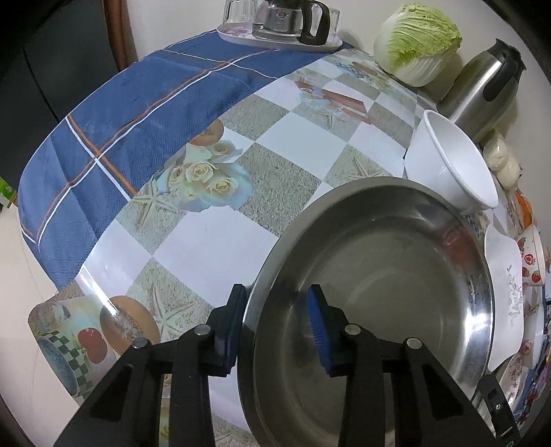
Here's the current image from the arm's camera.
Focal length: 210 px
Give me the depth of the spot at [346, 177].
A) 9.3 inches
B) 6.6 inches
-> B
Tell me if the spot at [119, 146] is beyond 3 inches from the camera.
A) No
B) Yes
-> B
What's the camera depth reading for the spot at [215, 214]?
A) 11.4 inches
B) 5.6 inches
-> B
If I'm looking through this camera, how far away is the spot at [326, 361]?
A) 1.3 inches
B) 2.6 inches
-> B
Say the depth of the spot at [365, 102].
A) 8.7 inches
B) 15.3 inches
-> A
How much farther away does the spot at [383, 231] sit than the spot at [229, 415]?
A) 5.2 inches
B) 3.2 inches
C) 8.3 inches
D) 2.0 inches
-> D
